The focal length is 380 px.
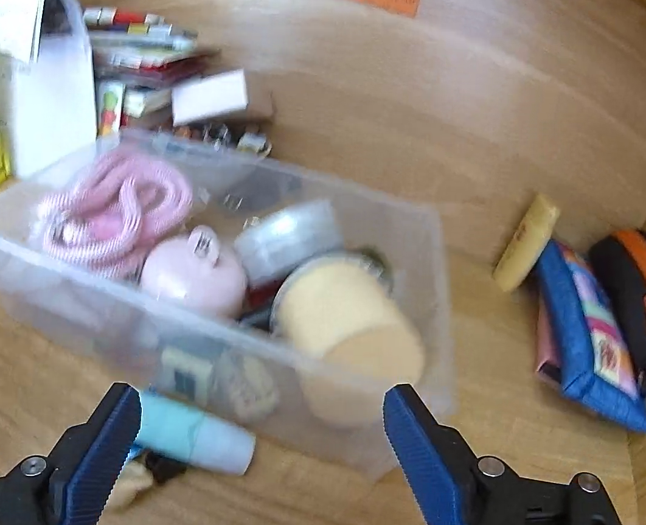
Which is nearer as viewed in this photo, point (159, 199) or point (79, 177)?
point (79, 177)

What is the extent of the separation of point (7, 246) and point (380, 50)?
32.7 cm

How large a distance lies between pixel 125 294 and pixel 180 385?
60mm

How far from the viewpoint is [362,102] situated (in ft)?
1.103

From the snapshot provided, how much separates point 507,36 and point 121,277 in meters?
0.366

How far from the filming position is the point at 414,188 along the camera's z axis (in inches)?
14.57

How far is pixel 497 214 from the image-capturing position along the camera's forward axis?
362mm

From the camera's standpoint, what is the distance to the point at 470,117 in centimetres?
32.0

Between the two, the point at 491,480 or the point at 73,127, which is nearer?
the point at 491,480

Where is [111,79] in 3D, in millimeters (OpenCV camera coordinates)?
(-173, -163, 259)

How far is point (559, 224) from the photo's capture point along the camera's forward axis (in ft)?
1.133

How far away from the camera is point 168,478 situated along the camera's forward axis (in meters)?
0.139

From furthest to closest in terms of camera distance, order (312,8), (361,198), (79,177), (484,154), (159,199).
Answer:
(484,154), (312,8), (361,198), (159,199), (79,177)

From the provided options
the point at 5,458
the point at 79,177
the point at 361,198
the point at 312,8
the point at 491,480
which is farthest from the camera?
the point at 312,8

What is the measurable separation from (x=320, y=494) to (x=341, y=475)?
16 millimetres

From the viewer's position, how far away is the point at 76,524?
50mm

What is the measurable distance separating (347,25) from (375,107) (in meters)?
0.085

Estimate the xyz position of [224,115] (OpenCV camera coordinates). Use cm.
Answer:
(-8.0, -12.7, 29.6)

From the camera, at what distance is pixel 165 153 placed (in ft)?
0.857

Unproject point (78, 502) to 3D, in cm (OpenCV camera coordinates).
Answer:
(-4.9, 5.0, 5.4)

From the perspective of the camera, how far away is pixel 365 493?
16.4 cm

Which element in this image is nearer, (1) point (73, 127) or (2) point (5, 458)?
(2) point (5, 458)

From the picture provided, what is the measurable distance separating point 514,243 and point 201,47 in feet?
1.136
